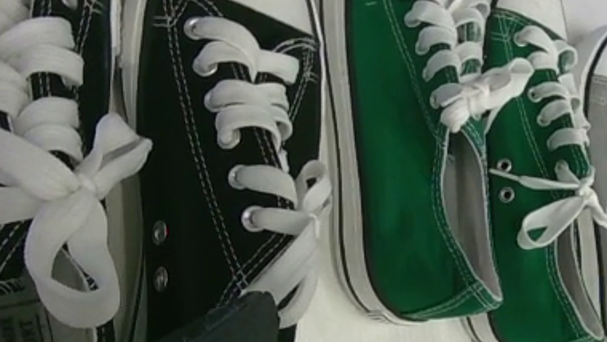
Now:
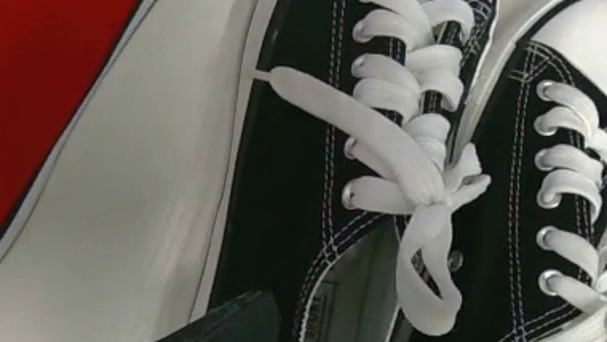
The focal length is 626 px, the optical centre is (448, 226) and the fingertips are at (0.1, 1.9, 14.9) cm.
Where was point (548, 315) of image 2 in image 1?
[261, 251]
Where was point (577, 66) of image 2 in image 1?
out of view
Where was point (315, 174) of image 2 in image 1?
out of view
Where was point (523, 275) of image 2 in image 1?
[226, 222]
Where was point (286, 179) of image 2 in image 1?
out of view
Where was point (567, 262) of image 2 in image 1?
[263, 195]
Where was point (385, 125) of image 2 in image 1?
out of view
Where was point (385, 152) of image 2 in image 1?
out of view
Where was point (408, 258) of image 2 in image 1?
[42, 262]
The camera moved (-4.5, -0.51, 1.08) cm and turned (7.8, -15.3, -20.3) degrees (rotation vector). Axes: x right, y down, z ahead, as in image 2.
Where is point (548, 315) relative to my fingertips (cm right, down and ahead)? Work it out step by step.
In image 1: (261, 251)
Lens distortion: small
Without the rotation = (261, 251) rotated by (-7.8, 15.3, 20.3) degrees = (418, 297)
Shift in x = 418 − 548 = -130 px
Pixels from centre = 418 − 448 = -30 px
Depth = (focal length × move right − pixels from centre × move ahead) ÷ shift = (626 × (-4.5) − (-30) × 1.08) ÷ (-130) = (-2817 − (-32.4)) ÷ (-130) = -2784.6 ÷ (-130) = 21.4 cm
Right of the camera = (x − centre x) × depth ÷ focal length = (548 − 448) × 21.4 ÷ 626 = 3.4 cm
Down from the camera = (y − centre y) × depth ÷ focal length = (315 − 226) × 21.4 ÷ 626 = 3.0 cm
From the fingertips = (right, down, depth) − fingertips = (3.4, 3.0, 21.4) − (0.1, 1.9, 14.9) = (3.3, 1.1, 6.5) cm
Between the fingers? no
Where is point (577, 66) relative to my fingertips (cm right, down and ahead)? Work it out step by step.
In image 1: out of view, so can't triangulate
Depth ≈ 26.5 cm
Right of the camera = (x − centre x) × depth ÷ focal length = (577 − 448) × 26.5 ÷ 626 = 5.5 cm
Down from the camera = (y − centre y) × depth ÷ focal length = (66 − 226) × 26.5 ÷ 626 = -6.8 cm
From the fingertips = (right, down, depth) − fingertips = (5.5, -6.8, 26.5) − (0.1, 1.9, 14.9) = (5.4, -8.7, 11.6) cm
Between the fingers? no
